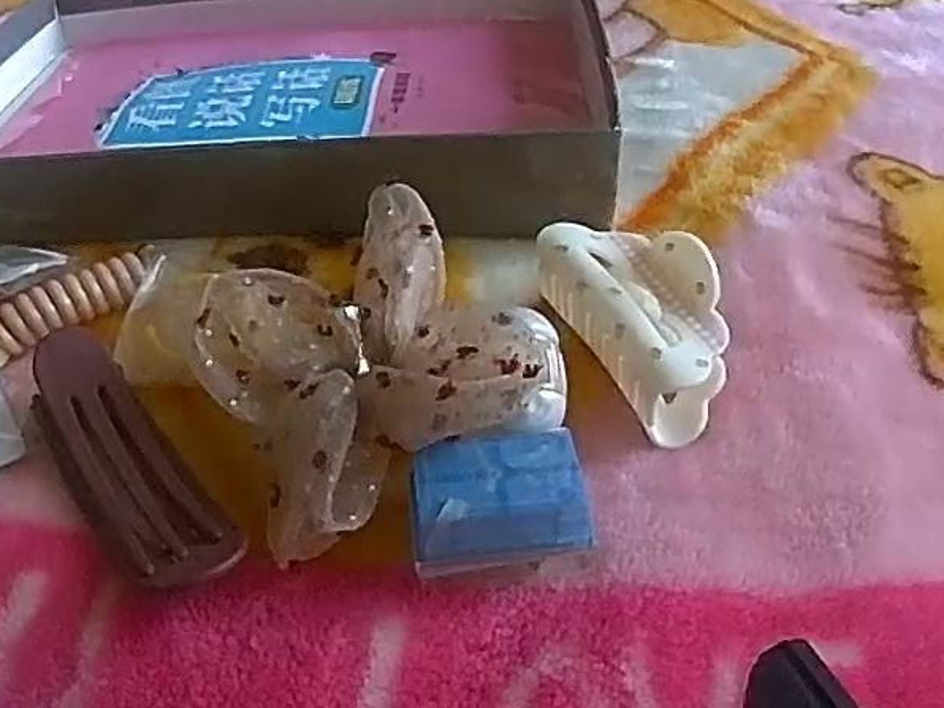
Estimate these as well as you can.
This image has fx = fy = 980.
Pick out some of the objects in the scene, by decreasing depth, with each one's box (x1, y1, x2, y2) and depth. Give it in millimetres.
- white hair claw clip: [539, 223, 729, 447], 270 mm
- brown hair clip: [32, 328, 247, 589], 257 mm
- translucent bow scrunchie: [188, 184, 567, 565], 249 mm

